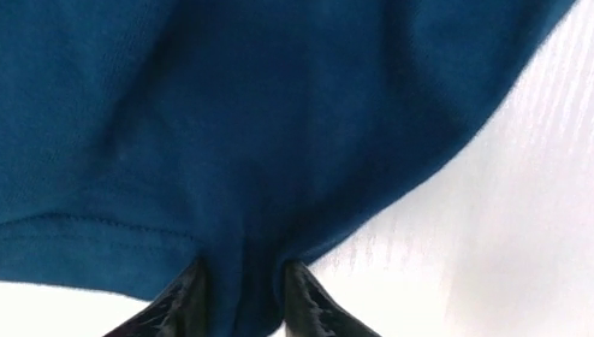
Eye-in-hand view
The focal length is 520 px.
Input: I want to know how far the surface at x=508, y=175 is from the camera. Give it in millimetres. Number only.
Output: 139
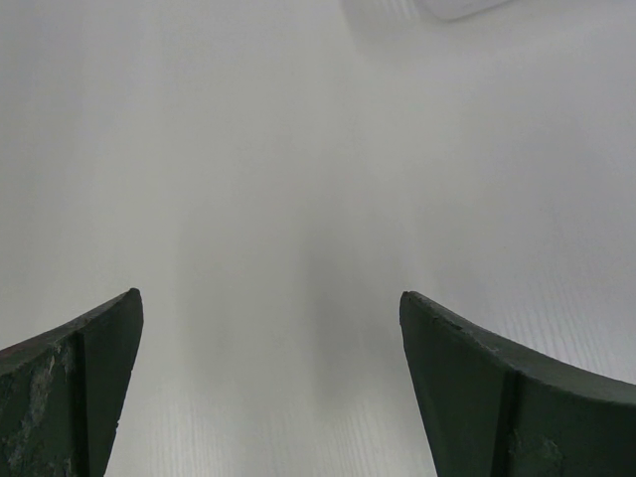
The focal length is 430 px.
Input: I want to know how far the surface at x=215, y=32 is from the camera. Give it in millimetres. Number only.
Output: 368
